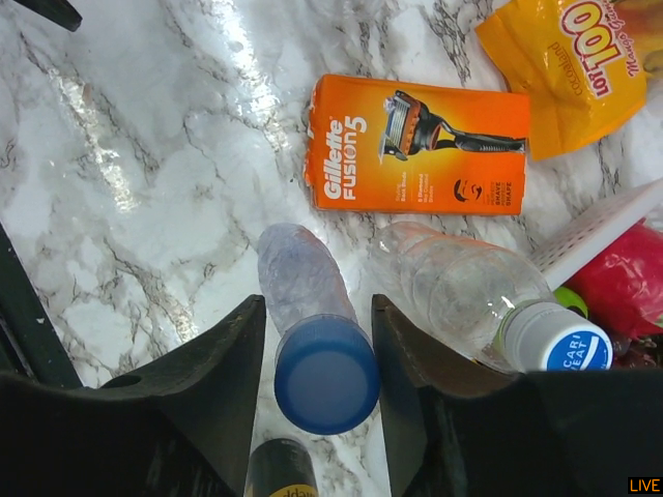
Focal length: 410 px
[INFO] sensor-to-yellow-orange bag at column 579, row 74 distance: 295 millimetres
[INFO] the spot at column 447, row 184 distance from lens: 329 millimetres
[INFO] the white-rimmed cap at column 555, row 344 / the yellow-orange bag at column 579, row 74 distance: 244 millimetres
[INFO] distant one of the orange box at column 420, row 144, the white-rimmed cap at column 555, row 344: the orange box
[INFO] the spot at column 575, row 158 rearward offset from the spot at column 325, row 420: 255 millimetres
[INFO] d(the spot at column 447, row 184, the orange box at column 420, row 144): 39 millimetres
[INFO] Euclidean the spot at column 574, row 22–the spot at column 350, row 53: 162 millimetres
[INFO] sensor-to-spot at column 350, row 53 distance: 324 millimetres
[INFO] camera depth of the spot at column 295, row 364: 118 millimetres
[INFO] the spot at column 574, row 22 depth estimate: 284 millimetres
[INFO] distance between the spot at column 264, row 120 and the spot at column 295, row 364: 245 millimetres
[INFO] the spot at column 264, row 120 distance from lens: 318 millimetres
